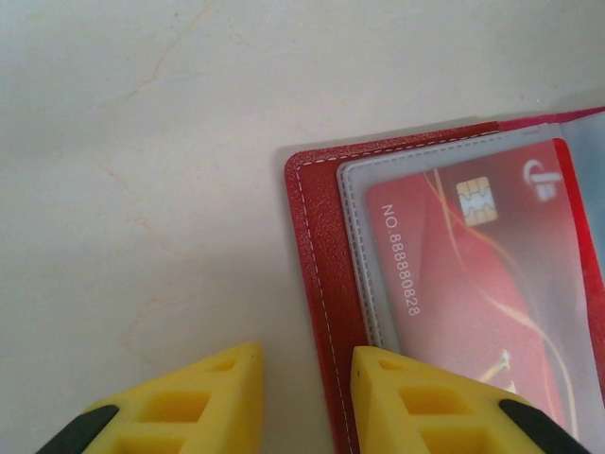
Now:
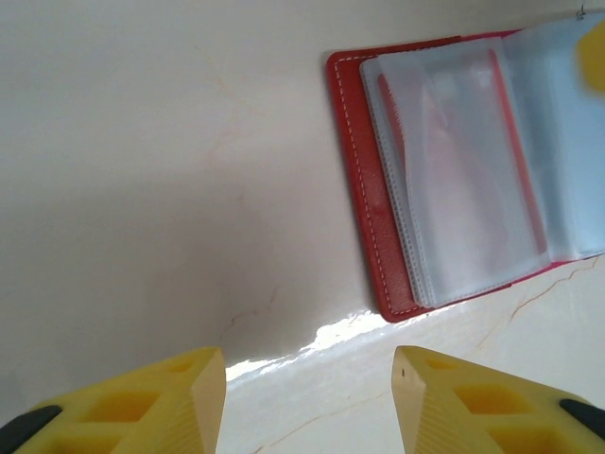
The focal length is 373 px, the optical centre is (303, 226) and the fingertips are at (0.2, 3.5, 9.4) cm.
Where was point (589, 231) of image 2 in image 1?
out of view
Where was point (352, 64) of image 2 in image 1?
[324, 168]
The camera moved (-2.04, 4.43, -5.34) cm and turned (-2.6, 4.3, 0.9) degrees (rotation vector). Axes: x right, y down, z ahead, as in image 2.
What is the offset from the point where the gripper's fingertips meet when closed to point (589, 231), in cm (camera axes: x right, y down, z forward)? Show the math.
In image 1: out of view, so can't triangulate
Estimated depth ≈ 15.8 cm
Right of the camera ≈ 12.3 cm
Down from the camera ≈ 0.2 cm
From the fingertips = (right, down, depth) − fingertips = (12.3, 0.2, 15.8) − (0.2, 3.5, 9.4) = (12.1, -3.3, 6.4) cm
Between the fingers? no
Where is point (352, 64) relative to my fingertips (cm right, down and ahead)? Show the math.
In image 1: (324, 168)
Lens distortion: small
Without the rotation = (324, 168) rotated by (2.6, -4.3, -0.9) degrees = (295, 151)
Shift in y = 151 − 64 = 87 px
Pixels from centre = 151 − 226 = -75 px
Depth = (focal length × move down − pixels from centre × move ahead) ÷ shift = (373 × 4.43 − (-75) × (-5.34)) ÷ 87 = (1652.39 − 400.5) ÷ 87 = 1251.89 ÷ 87 = 14.4 cm
Right of the camera = (x − centre x) × depth ÷ focal length = (352 − 303) × 14.4 ÷ 373 = 1.9 cm
Down from the camera = (y − centre y) × depth ÷ focal length = (64 − 226) × 14.4 ÷ 373 = -6.3 cm
From the fingertips = (right, down, depth) − fingertips = (1.9, -6.3, 14.4) − (0.2, 3.5, 9.4) = (1.7, -9.8, 5.0) cm
Between the fingers? no
